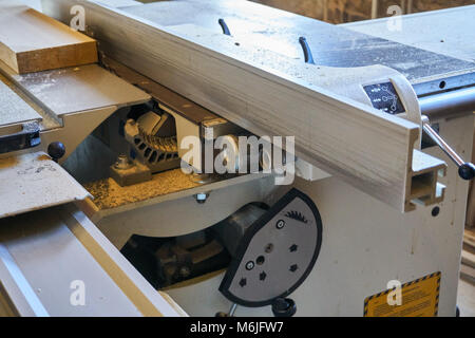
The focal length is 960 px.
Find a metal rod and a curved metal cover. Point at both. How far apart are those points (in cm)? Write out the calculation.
Metal rod: pixel (442, 144), depth ≈ 144.5 cm
Curved metal cover: pixel (282, 257), depth ≈ 173.7 cm
Difference across the image ≈ 30.1 cm
Depth difference = 173.7 − 144.5 = 29.2 cm
Straight-line distance = √(difference across the image² + depth difference²) = √(30.1² + 29.2²) = 41.9 cm
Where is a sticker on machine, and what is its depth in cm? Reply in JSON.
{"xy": [409, 299], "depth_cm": 197.6}
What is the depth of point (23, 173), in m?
1.43
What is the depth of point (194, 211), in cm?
167.9
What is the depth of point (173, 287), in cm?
171.8
